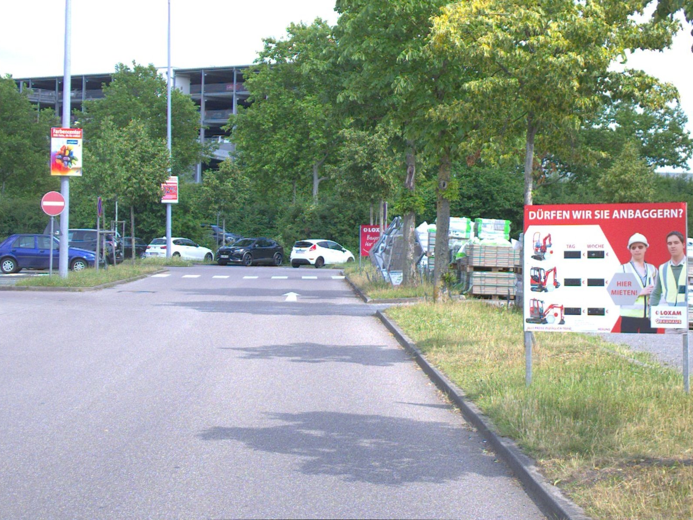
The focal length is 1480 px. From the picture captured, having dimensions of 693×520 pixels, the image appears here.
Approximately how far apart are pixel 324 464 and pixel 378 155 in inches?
1422

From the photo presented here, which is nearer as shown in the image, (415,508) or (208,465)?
(415,508)

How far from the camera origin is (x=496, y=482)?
30.0ft

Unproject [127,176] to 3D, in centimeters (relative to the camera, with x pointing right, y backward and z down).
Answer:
(-679, -4584, -258)

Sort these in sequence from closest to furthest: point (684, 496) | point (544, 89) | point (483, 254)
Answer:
point (684, 496) < point (544, 89) < point (483, 254)

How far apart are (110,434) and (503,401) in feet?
10.4

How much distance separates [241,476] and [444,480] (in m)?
1.26

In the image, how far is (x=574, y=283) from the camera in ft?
38.6

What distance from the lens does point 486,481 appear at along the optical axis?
930 cm

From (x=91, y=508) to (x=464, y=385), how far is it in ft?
20.7

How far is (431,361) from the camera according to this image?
56.4 feet

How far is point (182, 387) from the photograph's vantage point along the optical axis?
14.5 metres

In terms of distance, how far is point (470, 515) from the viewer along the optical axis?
26.7ft

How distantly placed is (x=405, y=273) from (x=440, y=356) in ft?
58.1

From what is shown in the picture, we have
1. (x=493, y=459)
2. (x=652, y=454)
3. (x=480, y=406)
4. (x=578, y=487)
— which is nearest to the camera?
(x=578, y=487)

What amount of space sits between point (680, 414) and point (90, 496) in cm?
442

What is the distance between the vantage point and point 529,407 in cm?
1113

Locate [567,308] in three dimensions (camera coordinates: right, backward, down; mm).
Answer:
(1752, -11799, 383)

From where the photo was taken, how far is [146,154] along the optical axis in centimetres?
5386

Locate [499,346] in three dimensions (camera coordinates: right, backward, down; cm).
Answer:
(180, -1758, 102)

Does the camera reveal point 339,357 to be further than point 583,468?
Yes

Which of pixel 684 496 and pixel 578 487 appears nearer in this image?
pixel 684 496

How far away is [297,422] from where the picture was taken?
11949 mm
